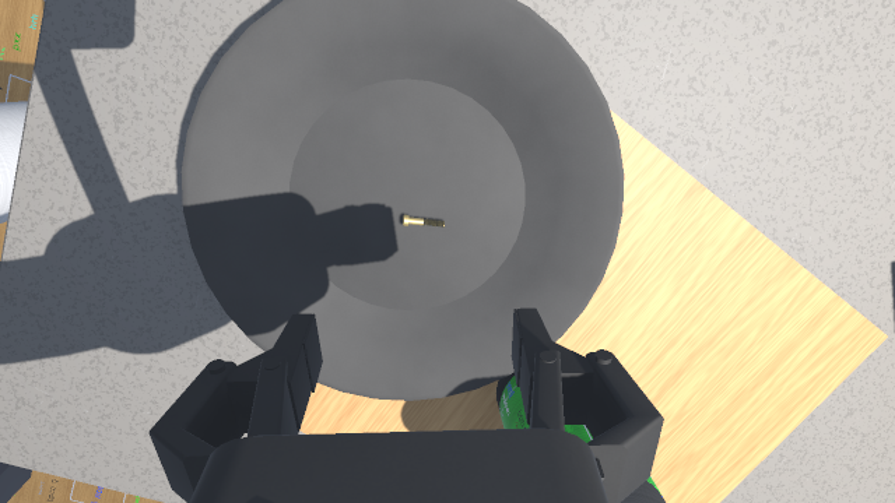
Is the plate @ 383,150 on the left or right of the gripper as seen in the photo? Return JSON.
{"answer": "left"}
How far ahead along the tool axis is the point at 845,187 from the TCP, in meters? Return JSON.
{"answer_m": 0.149}
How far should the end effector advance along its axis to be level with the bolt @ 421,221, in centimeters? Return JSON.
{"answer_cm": 12.4}
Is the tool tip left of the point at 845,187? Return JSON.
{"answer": true}
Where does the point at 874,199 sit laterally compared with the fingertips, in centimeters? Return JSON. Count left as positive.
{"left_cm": -26.4}
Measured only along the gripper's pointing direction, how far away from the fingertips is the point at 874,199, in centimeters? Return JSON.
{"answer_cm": 14.9}
